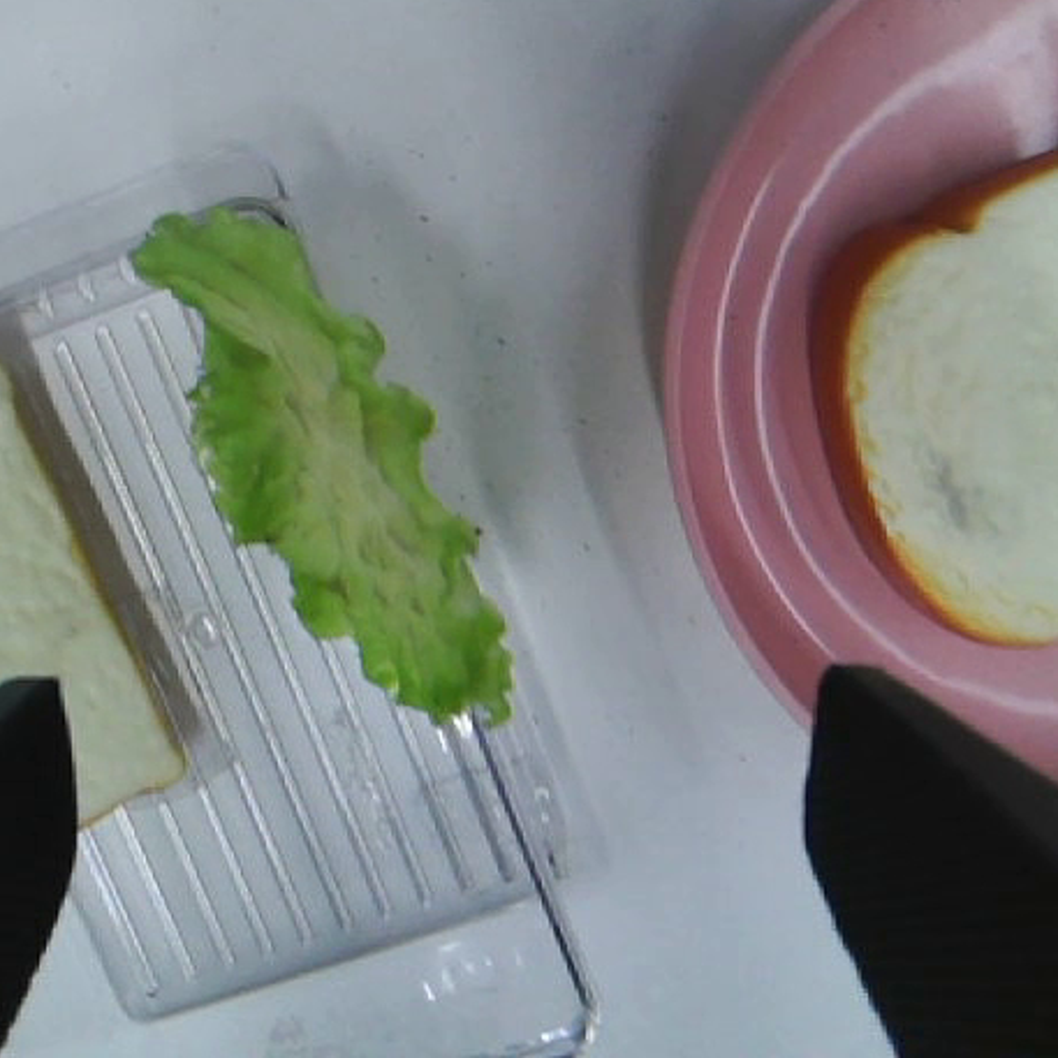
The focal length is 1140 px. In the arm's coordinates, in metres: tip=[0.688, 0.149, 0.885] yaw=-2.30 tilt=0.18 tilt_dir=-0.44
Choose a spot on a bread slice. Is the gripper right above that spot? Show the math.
Bread slice: at (1001, 334)
Spot straight below the gripper: (460, 463)
Error right in the picture ≈ 0.111 m
Error up in the picture ≈ 0.036 m
Picture right, in the arm's axes = (cos(yaw), sin(yaw)) = (cos(-2.30), sin(-2.30)) = (-0.666, -0.746)
Picture up, in the arm's axes = (-sin(yaw), cos(yaw)) = (0.746, -0.666)
Move = error right × picture right + error up × picture up = 0.111 × (-0.666, -0.746) + 0.036 × (0.746, -0.666) = (-0.047, -0.107) m
Target = tip + move = (0.688, 0.149) + (-0.047, -0.107) = (0.641, 0.042) m
Distance to move = √((-0.047)² + (-0.107)²) = 0.117 m
Lined up (within 0.02 m)? 0.117 ≥ 0.02, so no
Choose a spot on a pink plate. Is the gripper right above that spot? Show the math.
Pink plate: at (964, 61)
Spot straight below the gripper: (460, 463)
Error right in the picture ≈ 0.106 m
Error up in the picture ≈ 0.092 m
Picture right, in the arm's axes = (cos(yaw), sin(yaw)) = (cos(-2.30), sin(-2.30)) = (-0.666, -0.746)
Picture up, in the arm's axes = (-sin(yaw), cos(yaw)) = (0.746, -0.666)
Move = error right × picture right + error up × picture up = 0.106 × (-0.666, -0.746) + 0.092 × (0.746, -0.666) = (-0.002, -0.140) m
Target = tip + move = (0.688, 0.149) + (-0.002, -0.140) = (0.686, 0.009) m
Distance to move = √((-0.002)² + (-0.140)²) = 0.140 m
Lined up (within 0.02 m)? 0.140 ≥ 0.02, so no
